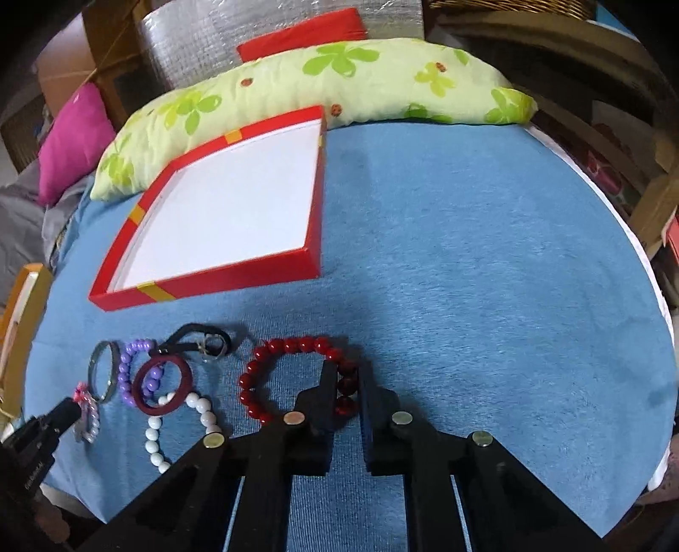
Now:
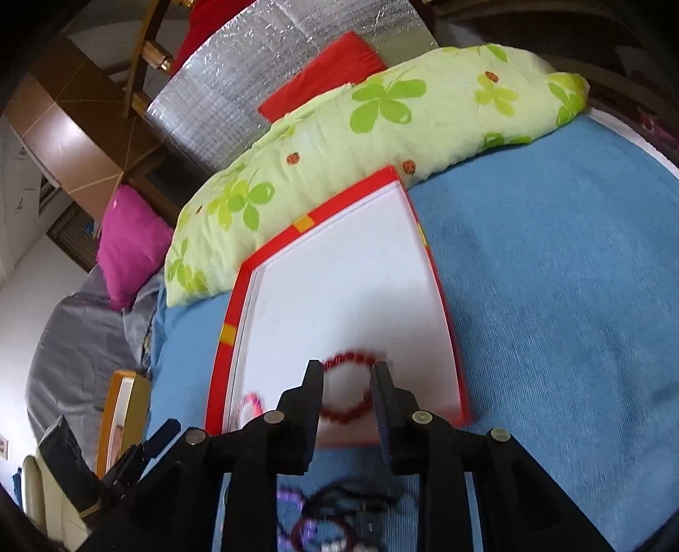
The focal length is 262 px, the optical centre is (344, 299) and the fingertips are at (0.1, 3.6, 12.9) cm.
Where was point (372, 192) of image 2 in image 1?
[297, 123]
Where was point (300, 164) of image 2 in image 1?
[250, 87]
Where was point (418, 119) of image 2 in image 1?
[359, 76]
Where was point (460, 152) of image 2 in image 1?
[383, 111]
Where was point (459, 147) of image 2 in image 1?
[384, 106]
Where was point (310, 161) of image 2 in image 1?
[259, 86]
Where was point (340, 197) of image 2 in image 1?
[271, 121]
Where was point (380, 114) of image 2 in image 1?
[330, 65]
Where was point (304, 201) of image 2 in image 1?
[240, 117]
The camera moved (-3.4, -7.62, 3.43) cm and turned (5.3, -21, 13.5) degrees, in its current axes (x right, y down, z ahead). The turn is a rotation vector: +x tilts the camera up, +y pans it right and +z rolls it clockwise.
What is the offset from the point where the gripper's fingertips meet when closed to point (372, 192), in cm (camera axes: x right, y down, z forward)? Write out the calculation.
In image 1: (297, 123)
Lens distortion: too large to triangulate
Depth ≈ 29.1 cm
Right of the camera ≈ 3.4 cm
Down from the camera ≈ -12.8 cm
Offset = (right, down, depth) - fingertips = (3.4, -12.8, 29.1) - (0.1, 3.6, 12.9) = (3.3, -16.4, 16.2) cm
Would the fingertips close on that exact spot? no
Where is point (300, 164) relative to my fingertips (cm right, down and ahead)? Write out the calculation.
In image 1: (250, 87)
Lens distortion: too large to triangulate
Depth ≈ 29.0 cm
Right of the camera ≈ -5.4 cm
Down from the camera ≈ -16.8 cm
Offset = (right, down, depth) - fingertips = (-5.4, -16.8, 29.0) - (0.1, 3.6, 12.9) = (-5.5, -20.4, 16.1) cm
Would the fingertips close on that exact spot? no
